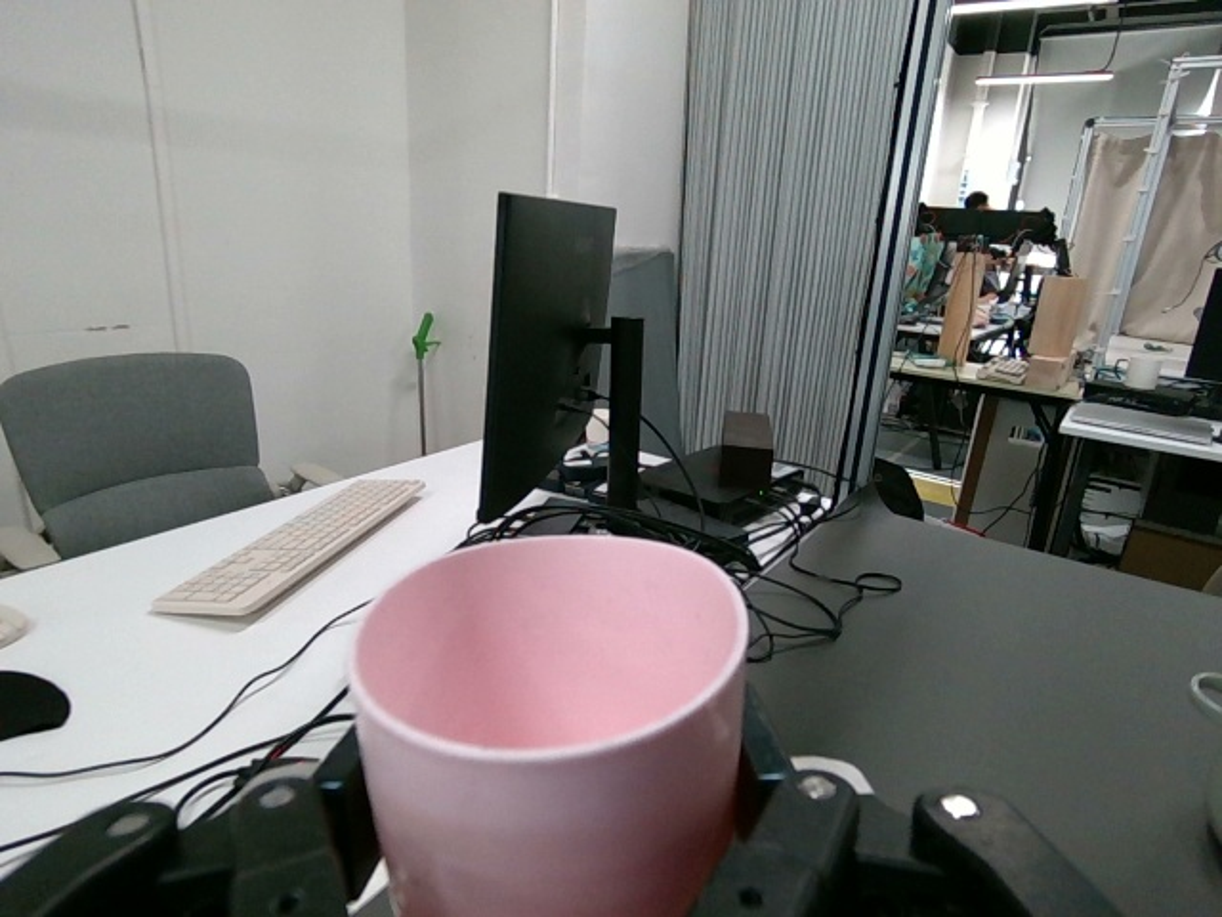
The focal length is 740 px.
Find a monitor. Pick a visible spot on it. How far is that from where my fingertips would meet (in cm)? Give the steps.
Where the fingertips would meet: at (570, 746), depth ≈ 16.4 cm
Monitor: at (550, 352), depth ≈ 84.0 cm
Forward = object depth − fingertip depth = 84.0 − 16.4 = 67.6 cm
Right of the fingertips ≈ -6.5 cm
Down from the fingertips ≈ -19.1 cm
Distance = √(forward² + right² + down²) = √(67.6² + (-6.5)² + (-19.1)²) = 70.5 cm
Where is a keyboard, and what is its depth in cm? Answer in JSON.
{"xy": [289, 545], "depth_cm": 97.4}
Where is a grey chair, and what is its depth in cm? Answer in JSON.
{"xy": [125, 446], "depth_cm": 150.3}
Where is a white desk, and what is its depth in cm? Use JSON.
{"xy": [115, 669], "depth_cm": 72.5}
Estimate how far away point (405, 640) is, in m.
0.13
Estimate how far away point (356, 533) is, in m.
1.03
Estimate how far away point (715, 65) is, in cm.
241.2
